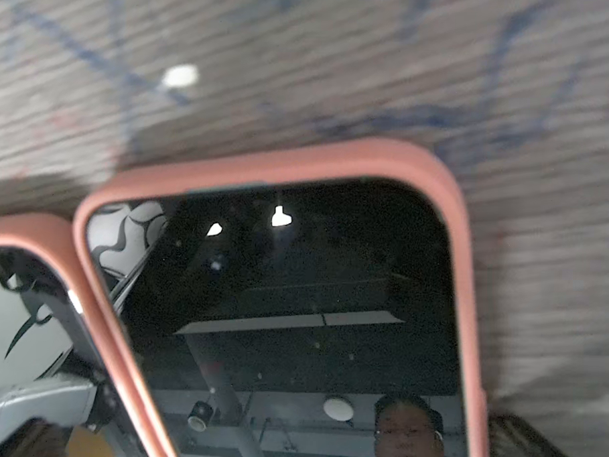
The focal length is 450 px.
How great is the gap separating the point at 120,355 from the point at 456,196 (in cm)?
8.1

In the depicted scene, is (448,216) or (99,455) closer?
(448,216)

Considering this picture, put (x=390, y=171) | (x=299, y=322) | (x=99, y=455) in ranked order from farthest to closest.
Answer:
(x=99, y=455)
(x=299, y=322)
(x=390, y=171)

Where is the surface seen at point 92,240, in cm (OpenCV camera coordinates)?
(-4.3, 0.2, 9.1)

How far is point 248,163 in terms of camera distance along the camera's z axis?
3.02 inches

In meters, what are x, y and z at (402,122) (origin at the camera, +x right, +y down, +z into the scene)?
(0.016, -0.016, 0.073)

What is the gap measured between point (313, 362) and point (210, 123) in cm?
4.8

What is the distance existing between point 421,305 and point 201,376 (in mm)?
52

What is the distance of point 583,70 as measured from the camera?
0.062m

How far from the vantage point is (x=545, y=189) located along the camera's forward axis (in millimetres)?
71

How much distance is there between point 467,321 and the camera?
0.255 feet

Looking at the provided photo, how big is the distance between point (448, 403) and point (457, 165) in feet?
0.139

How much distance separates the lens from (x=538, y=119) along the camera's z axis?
6.7cm

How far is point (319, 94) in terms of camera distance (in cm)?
7.4

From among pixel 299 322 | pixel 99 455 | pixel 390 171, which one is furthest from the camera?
pixel 99 455

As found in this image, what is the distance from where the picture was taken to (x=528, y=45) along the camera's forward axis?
6.3 cm

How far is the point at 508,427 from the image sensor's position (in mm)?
95

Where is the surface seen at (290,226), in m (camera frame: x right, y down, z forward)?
(-0.003, -0.001, 0.077)

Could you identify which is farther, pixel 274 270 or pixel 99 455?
pixel 99 455

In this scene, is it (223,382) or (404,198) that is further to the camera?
(223,382)

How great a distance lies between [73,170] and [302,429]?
0.072 meters

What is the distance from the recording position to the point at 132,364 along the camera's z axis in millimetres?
106

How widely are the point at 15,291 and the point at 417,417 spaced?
0.092 meters
